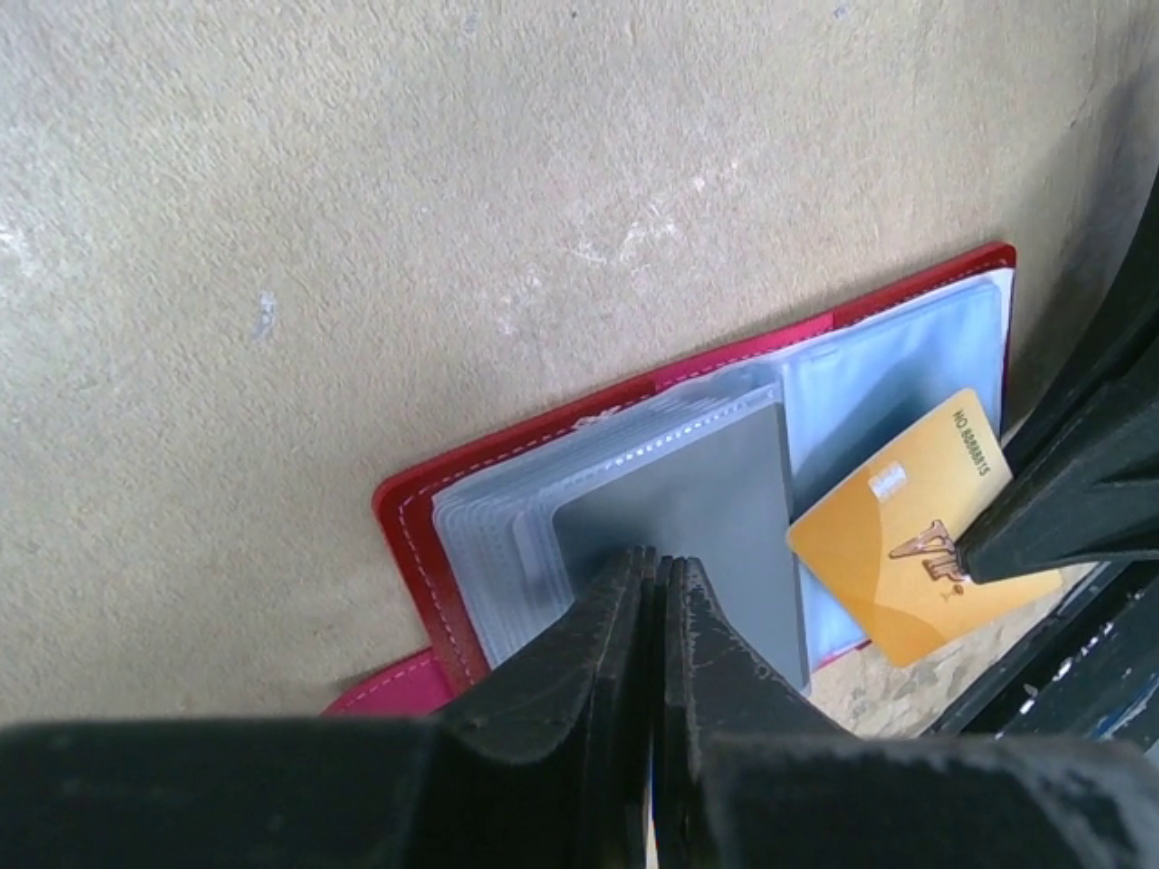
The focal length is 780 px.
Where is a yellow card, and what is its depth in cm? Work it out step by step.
Location: (877, 533)
Opposite edges: (824, 583), (996, 497)
Size in the image = √((996 − 824)² + (583 − 497)²) = 192 px
Actual size ≈ 4.9 cm
Distance = focal length × actual size ÷ size in the image = 780 × 4.9 ÷ 192 = 19.9 cm
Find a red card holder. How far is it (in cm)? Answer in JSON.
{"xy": [402, 498], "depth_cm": 14.2}
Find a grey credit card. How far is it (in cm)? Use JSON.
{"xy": [696, 506], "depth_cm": 16.0}
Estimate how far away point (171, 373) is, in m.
0.12
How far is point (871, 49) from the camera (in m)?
0.16
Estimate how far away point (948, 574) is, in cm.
20.2
